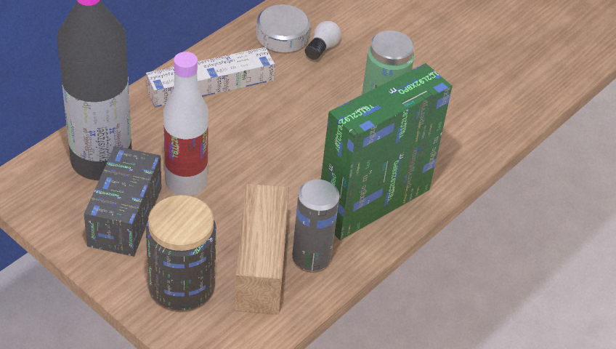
Of the two, the can at pixel x=282, y=28 and the jar at pixel x=181, y=252, which is closest to the camera?
(A) the jar (B) the can
A

Need depth of the surface at x=232, y=207 from the camera.
(A) 4.56 m (B) 2.78 m (C) 1.69 m
C

Camera-to-box at pixel x=385, y=146 range?
(A) 1.58 m (B) 0.24 m (C) 0.84 m (D) 0.45 m
A

